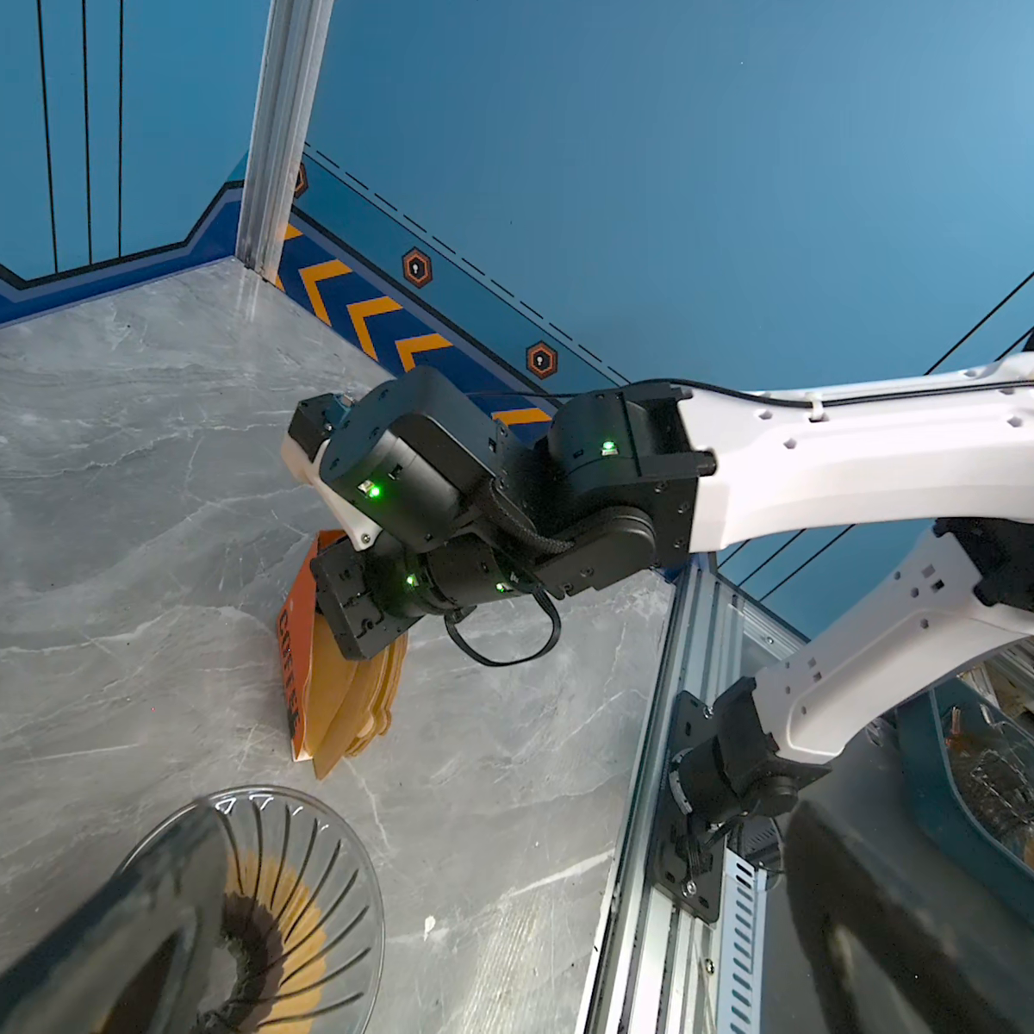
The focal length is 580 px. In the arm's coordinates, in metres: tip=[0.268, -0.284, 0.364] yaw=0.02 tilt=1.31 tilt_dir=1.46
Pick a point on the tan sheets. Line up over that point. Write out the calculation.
Tan sheets: at (368, 707)
Going straight down, the gripper lands: below the image
Offset right in the image: about 0.038 m
Offset up in the image: about 0.179 m
Image right, in the arm's axes = (cos(yaw), sin(yaw)) = (cos(0.02), sin(0.02)) = (1.000, 0.020)
Image up, in the arm's axes = (-sin(yaw), cos(yaw)) = (-0.020, 1.000)
Move = offset right * image right + offset up * image up = 0.038 * (1.000, 0.020) + 0.179 * (-0.020, 1.000) = (0.034, 0.180) m
Target = tip + move = (0.268, -0.284) + (0.034, 0.180) = (0.302, -0.104) m
Length of the move = sqrt(0.034^2 + 0.180^2) = 0.183 m
Lined up already (within 0.02 m)? 0.183 >= 0.02, so no
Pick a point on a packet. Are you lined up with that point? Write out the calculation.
Packet: at (294, 669)
Going straight down, the gripper lands: below the image
Offset right in the image: about -0.018 m
Offset up in the image: about 0.205 m
Image right, in the arm's axes = (cos(yaw), sin(yaw)) = (cos(0.02), sin(0.02)) = (1.000, 0.020)
Image up, in the arm's axes = (-sin(yaw), cos(yaw)) = (-0.020, 1.000)
Move = offset right * image right + offset up * image up = -0.018 * (1.000, 0.020) + 0.205 * (-0.020, 1.000) = (-0.022, 0.205) m
Target = tip + move = (0.268, -0.284) + (-0.022, 0.205) = (0.246, -0.079) m
Length of the move = sqrt((-0.022)^2 + 0.205^2) = 0.206 m
Lined up (within 0.02 m)? 0.206 >= 0.02, so no
